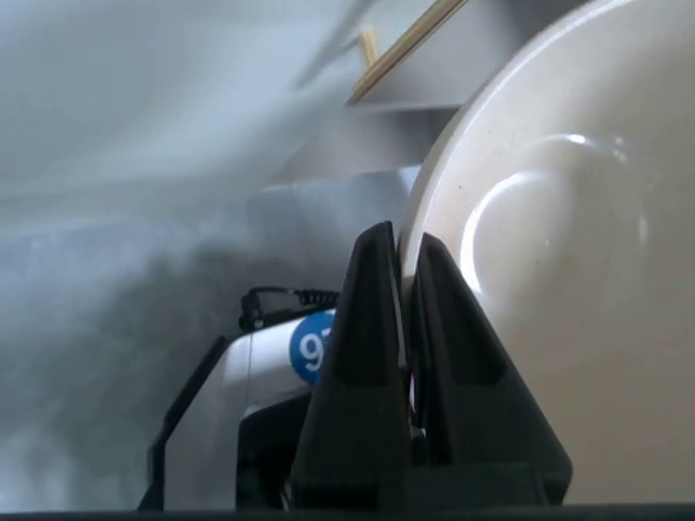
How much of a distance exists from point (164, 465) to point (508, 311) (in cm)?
51.5

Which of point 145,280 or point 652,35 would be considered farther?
point 145,280

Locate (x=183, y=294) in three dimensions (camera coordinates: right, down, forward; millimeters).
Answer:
(-260, 55, 761)

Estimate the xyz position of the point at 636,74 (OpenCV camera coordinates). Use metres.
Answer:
(0.098, -0.063, 0.156)

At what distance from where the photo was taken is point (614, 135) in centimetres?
17.4

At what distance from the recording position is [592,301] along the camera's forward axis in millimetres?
194

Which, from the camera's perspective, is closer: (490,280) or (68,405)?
(490,280)

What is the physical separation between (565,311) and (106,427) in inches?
28.60

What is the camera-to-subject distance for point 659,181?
0.18 meters

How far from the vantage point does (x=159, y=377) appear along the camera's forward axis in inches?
29.40

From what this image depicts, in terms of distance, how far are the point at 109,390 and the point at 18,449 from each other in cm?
13.7

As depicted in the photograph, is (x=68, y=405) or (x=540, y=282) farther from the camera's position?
(x=68, y=405)

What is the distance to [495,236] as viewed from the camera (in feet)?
0.60

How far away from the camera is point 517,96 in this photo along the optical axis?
0.481ft

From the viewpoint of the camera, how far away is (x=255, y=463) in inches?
22.54

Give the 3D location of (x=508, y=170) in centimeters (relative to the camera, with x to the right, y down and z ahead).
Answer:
(6.0, -3.4, 17.5)

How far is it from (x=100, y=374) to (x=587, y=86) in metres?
0.75

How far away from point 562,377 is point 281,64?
274 mm

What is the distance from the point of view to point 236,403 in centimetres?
56.9

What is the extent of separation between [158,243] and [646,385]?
0.70m

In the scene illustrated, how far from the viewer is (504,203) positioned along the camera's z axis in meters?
0.18
